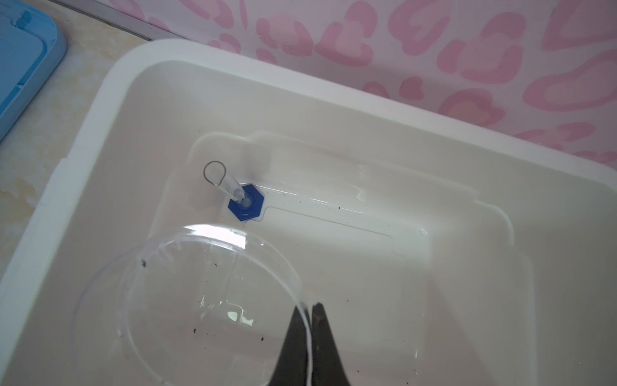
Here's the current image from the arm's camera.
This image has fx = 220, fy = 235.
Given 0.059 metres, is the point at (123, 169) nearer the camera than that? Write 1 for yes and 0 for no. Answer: 0
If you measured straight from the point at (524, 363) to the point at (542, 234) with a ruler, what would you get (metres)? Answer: 0.096
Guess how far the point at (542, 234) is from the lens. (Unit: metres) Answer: 0.176
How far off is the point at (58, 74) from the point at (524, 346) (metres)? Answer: 0.562
